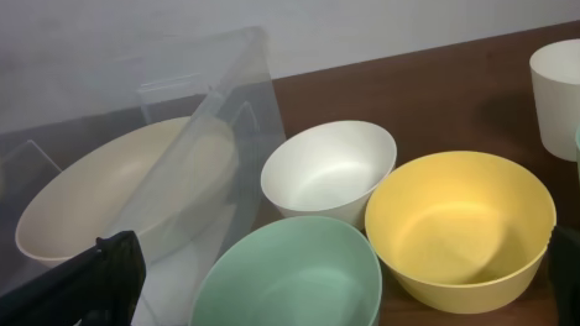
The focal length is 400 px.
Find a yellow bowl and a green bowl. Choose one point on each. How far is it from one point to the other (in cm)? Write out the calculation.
Yellow bowl: at (460, 210), depth ≈ 31.7 cm
Green bowl: at (293, 280), depth ≈ 29.6 cm
Difference across the image ≈ 13.8 cm
Depth difference = 31.7 − 29.6 = 2.1 cm
Total distance = √(difference across the image² + depth difference²) = √(13.8² + 2.1²) = 14.0 cm
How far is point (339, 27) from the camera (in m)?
0.603
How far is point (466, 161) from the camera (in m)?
0.310
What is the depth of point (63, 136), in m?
0.467
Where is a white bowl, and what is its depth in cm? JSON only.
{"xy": [327, 169], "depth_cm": 40.2}
